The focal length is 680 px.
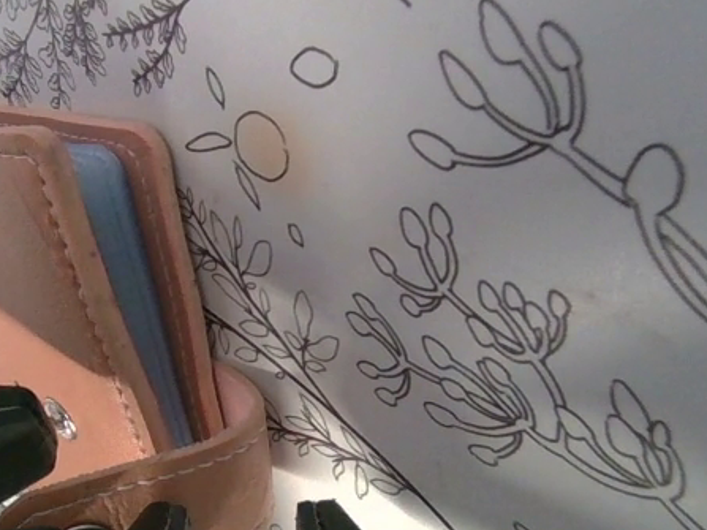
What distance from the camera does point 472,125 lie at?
6.5 cm

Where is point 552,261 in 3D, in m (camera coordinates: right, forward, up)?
(0.018, 0.067, 0.000)

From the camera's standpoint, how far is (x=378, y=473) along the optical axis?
9.8 cm

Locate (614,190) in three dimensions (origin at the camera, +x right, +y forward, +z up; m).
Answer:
(0.021, 0.061, 0.006)

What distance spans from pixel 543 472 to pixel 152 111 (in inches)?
2.66

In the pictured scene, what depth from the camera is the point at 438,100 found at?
0.066 meters

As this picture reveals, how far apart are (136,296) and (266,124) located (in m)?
0.034

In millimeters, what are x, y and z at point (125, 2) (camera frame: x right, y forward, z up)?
(-30, 86, 34)

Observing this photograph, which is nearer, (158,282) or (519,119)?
(519,119)

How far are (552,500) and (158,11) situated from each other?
0.075 meters

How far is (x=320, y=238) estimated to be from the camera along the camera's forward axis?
8.4 centimetres

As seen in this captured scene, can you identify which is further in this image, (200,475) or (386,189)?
(200,475)

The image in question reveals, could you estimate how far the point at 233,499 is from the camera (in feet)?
0.336

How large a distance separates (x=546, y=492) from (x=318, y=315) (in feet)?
0.112

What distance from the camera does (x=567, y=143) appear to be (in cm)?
6.1

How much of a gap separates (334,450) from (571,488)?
0.036 metres

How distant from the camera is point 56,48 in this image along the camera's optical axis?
101 mm

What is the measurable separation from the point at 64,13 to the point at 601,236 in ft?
0.260

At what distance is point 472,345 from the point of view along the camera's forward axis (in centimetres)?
7.7

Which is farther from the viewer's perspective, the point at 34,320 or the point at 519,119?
the point at 34,320

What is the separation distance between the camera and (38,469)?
9.2 centimetres
